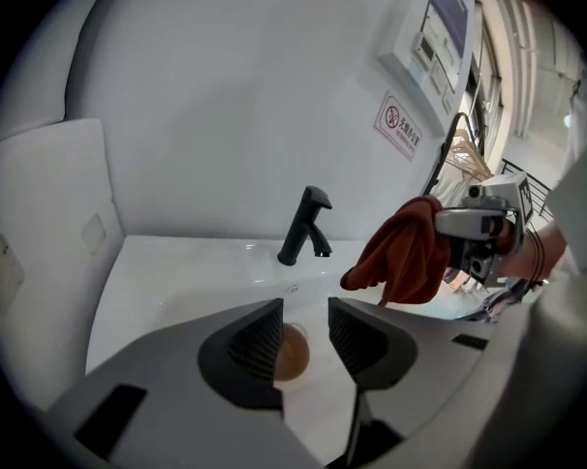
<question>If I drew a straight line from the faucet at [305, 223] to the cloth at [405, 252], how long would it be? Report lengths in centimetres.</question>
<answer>The real-world distance between the faucet at [305, 223] and the cloth at [405, 252] is approximately 17.1 cm.</answer>
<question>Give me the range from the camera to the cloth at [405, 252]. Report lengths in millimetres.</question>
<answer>Along the camera's viewing axis, the cloth at [405, 252] is 130 mm out.</answer>
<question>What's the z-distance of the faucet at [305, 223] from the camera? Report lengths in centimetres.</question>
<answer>Seen from the camera, the faucet at [305, 223] lies at a depth of 26.6 cm.</answer>
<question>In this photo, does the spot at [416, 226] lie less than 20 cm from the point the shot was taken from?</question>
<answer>yes</answer>
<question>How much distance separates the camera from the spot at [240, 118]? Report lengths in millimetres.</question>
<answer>The spot at [240, 118] is at a depth of 212 mm.</answer>
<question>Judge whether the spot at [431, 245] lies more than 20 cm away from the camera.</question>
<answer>no</answer>
